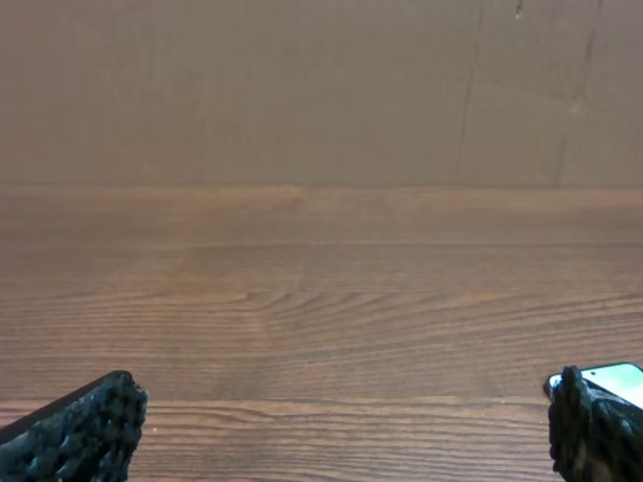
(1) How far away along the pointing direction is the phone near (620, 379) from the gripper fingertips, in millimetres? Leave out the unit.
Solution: 164
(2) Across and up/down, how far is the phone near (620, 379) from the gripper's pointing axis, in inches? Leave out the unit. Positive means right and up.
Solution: 7.6, -6.0
